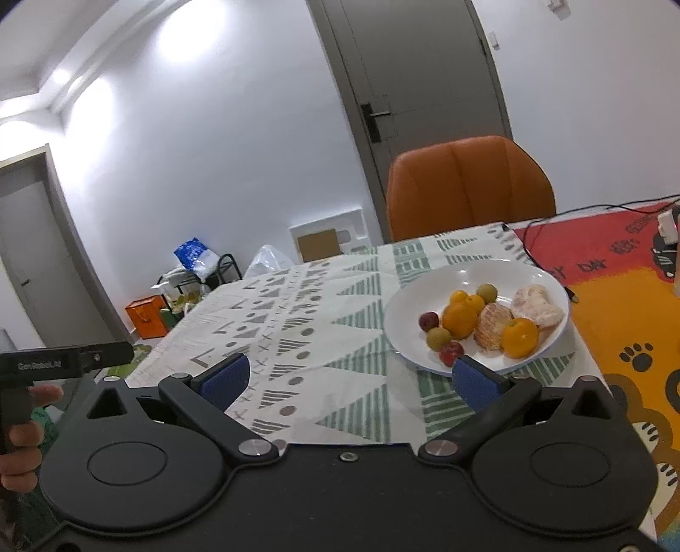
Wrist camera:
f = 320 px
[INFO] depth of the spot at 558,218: 52.8 cm
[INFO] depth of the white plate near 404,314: 36.4 cm
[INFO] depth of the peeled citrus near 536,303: 29.1 cm
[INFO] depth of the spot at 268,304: 56.0 cm
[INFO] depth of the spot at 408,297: 38.4 cm
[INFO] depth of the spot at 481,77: 136.2 cm
